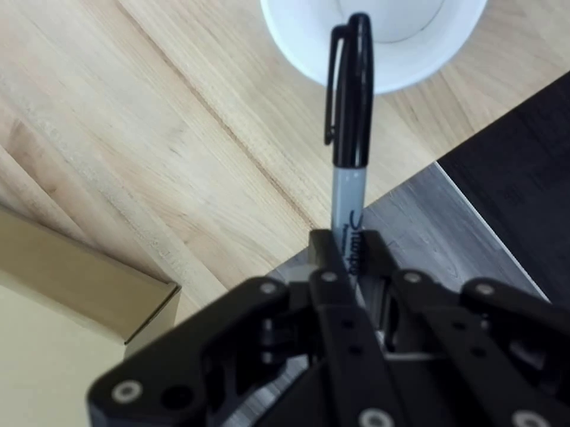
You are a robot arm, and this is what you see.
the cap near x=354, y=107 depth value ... 5.7 inches
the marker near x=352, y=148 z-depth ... 5.9 inches
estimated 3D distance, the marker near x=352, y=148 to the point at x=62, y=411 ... 15.9 inches
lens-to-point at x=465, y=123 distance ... 11.0 inches
